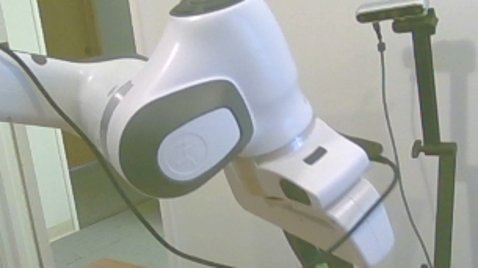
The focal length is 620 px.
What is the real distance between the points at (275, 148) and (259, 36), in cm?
9.4
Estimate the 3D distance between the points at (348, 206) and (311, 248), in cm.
14.4
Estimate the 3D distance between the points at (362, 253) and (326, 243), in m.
0.052
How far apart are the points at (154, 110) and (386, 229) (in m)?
0.222
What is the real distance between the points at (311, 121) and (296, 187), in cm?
6.3
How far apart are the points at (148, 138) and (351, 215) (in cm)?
17.9
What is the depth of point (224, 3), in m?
0.464
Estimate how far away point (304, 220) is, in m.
0.572
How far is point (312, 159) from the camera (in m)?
0.516
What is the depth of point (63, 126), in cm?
56.3
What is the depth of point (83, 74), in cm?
55.2
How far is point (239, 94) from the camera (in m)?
0.480
